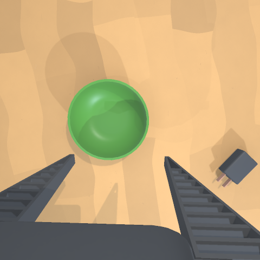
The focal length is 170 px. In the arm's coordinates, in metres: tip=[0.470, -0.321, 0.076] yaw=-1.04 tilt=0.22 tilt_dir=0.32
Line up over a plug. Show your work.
Plug: pixel (237, 167)
Where the gripper would land: (125, 137)
Offset right in the image ≈ 0.158 m
Offset up in the image ≈ -0.041 m
Image right, in the arm's axes = (cos(yaw), sin(yaw)) = (cos(-1.04), sin(-1.04)) = (0.506, -0.862)
Image up, in the arm's axes = (-sin(yaw), cos(yaw)) = (0.862, 0.506)
Move = offset right · image right + offset up · image up = 0.158 · (0.506, -0.862) + (-0.041) · (0.862, 0.506) = (0.045, -0.157) m
Goal = tip + move = (0.470, -0.321) + (0.045, -0.157) = (0.515, -0.478) m
Distance to move = √(0.045² + (-0.157)²) = 0.163 m
Lined up before the move (within 0.02 m)? 0.163 ≥ 0.02, so no
